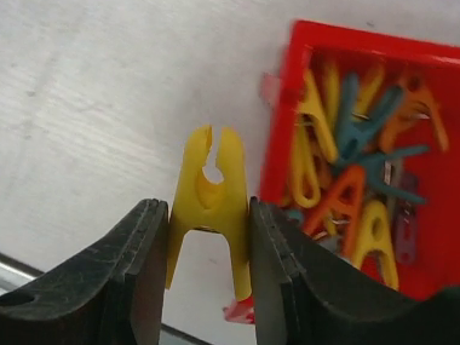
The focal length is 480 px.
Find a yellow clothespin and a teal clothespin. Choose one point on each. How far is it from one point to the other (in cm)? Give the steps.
Yellow clothespin: at (374, 240), depth ≈ 28.2 cm
Teal clothespin: at (352, 133), depth ≈ 26.7 cm
Offset across the image ≈ 6.5 cm
Depth offset = 28.2 - 26.7 = 1.5 cm
Straight-line distance = sqrt(offset across the image^2 + depth offset^2) = sqrt(6.5^2 + 1.5^2) = 6.7 cm
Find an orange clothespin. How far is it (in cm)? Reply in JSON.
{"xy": [418, 103], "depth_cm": 26.8}
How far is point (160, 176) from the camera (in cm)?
30.5
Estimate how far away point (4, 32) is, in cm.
28.6
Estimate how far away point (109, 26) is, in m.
0.286
